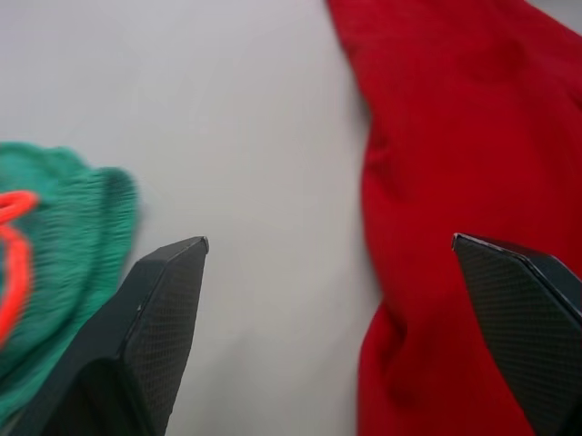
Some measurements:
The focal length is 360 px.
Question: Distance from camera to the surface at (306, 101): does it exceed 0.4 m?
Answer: No

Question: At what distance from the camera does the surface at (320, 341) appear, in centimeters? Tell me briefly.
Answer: The estimated depth of the surface at (320, 341) from the camera is 13 cm.

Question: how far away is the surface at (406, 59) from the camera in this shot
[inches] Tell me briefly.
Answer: The z-distance from the camera to the surface at (406, 59) is 8 in.

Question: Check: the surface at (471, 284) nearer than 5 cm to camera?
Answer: No

